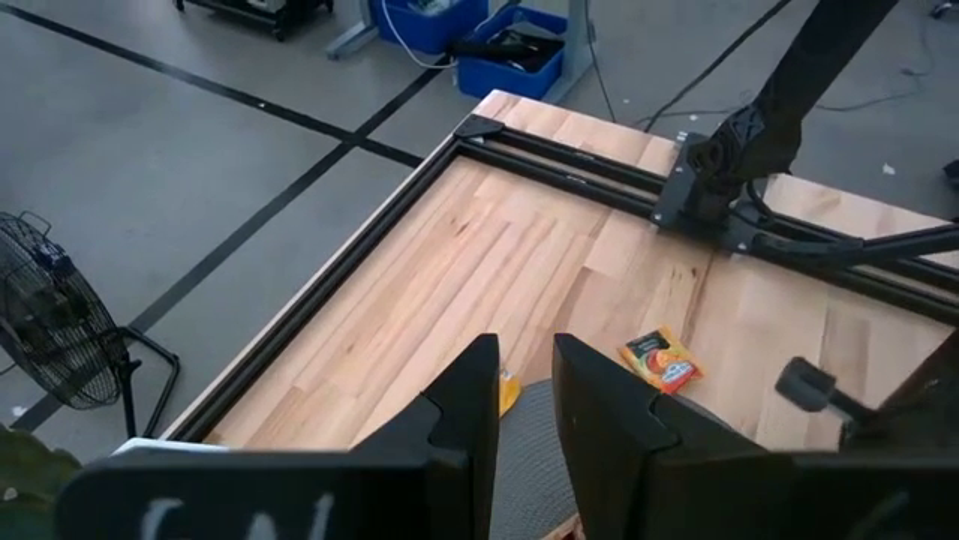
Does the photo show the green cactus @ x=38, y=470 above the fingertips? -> no
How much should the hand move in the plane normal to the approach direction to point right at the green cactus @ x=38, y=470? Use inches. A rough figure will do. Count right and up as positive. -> [-8, -4]
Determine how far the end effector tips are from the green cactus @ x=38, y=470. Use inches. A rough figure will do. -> 10
